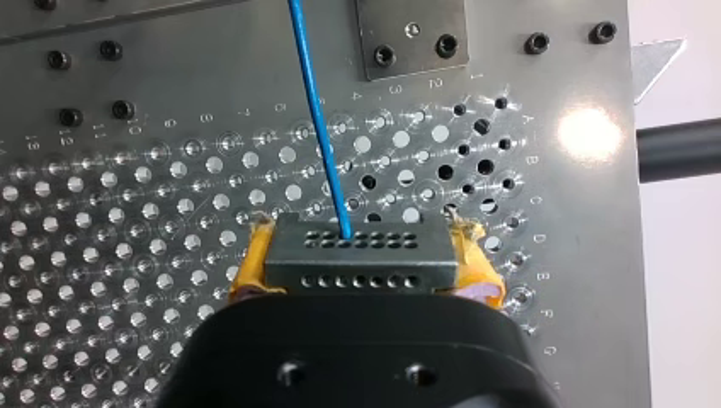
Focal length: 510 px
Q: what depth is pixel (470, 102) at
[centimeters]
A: 26.1 cm
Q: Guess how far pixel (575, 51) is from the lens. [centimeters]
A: 25.9 cm
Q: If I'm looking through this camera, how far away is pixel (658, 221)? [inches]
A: 11.6 in
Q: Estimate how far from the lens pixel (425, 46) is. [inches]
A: 9.9 in
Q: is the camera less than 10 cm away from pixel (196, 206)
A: No
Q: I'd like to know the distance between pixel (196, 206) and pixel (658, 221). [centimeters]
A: 26.1 cm
